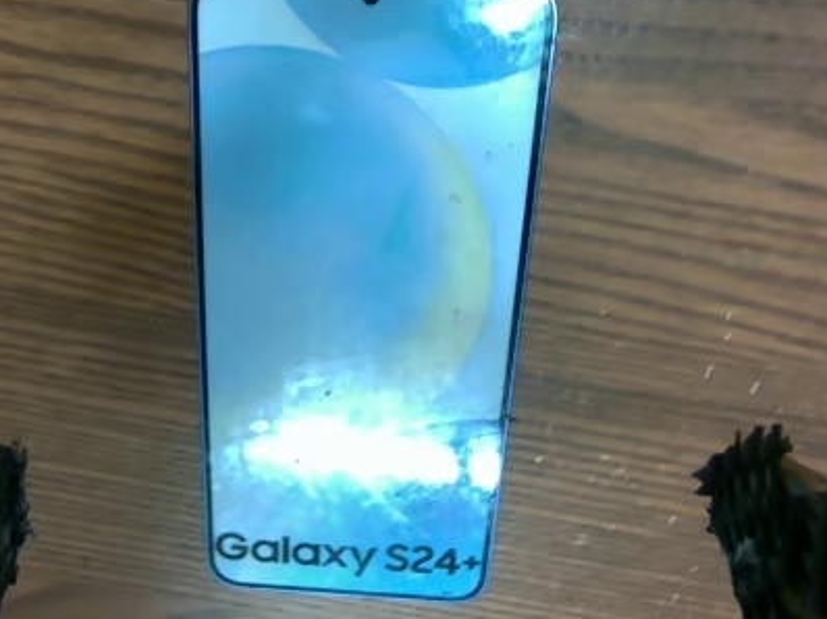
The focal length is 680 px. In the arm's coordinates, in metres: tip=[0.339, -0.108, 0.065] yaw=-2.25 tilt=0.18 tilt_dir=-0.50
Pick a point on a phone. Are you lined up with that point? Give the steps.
Phone: pixel (375, 69)
Spot straight below the gripper: (355, 314)
Offset right in the picture ≈ 0.004 m
Offset up in the picture ≈ 0.056 m
Picture right, in the arm's axes = (cos(yaw), sin(yaw)) = (cos(-2.25), sin(-2.25)) = (-0.628, -0.778)
Picture up, in the arm's axes = (-sin(yaw), cos(yaw)) = (0.778, -0.628)
Move = offset right × picture right + offset up × picture up = 0.004 × (-0.628, -0.778) + 0.056 × (0.778, -0.628) = (0.041, -0.038) m
Target = tip + move = (0.339, -0.108) + (0.041, -0.038) = (0.380, -0.146) m
Distance to move = √(0.041² + (-0.038)²) = 0.056 m
Lined up (within 0.02 m)? 0.056 ≥ 0.02, so no
